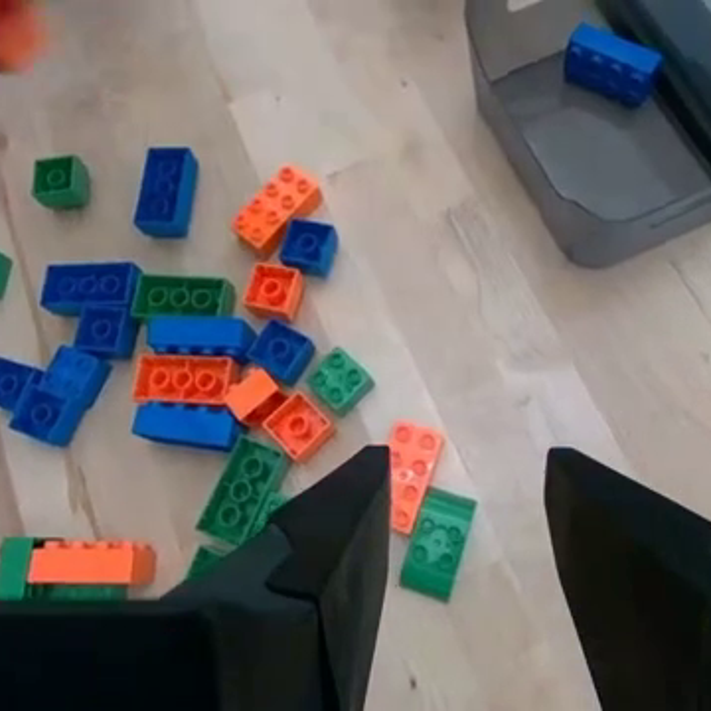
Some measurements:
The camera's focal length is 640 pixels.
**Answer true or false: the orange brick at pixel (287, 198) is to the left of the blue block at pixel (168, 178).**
False.

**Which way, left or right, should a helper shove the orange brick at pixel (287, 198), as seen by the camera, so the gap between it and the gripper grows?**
Left.

